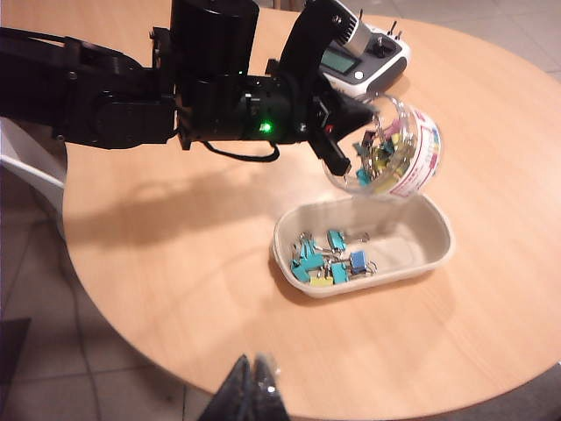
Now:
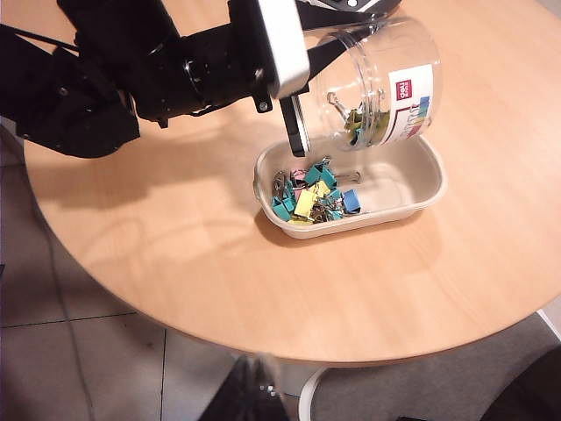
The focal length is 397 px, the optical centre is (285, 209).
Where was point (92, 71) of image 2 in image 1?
moved
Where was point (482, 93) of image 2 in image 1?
[486, 153]
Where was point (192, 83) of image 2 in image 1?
moved
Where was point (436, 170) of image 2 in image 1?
[444, 231]
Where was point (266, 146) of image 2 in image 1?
[286, 209]
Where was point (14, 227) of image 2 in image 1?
[41, 281]
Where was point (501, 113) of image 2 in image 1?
[505, 172]
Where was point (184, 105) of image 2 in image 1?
moved
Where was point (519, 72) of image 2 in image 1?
[520, 132]
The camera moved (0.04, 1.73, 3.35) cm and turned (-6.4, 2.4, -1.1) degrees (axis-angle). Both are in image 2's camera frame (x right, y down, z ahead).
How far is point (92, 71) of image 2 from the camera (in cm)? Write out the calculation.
In image 1: it moved, so can't triangulate
Depth ≈ 29.3 cm
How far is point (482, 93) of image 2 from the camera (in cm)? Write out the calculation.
In image 1: (486, 153)
Lens distortion: small
Without the rotation = (486, 153) rotated by (6.4, -2.4, 1.1) degrees = (471, 112)
Disparity in y = 112 - 93 = 19 px
Pixels from centre = 112 - 209 = -97 px
Depth = (focal length × move down - pixels from centre × move ahead) / disparity = (397 × 1.73 - (-97) × 3.35) / 19 = (686.81 - (-324.95)) / 19 = 1011.76 / 19 = 53.3 cm
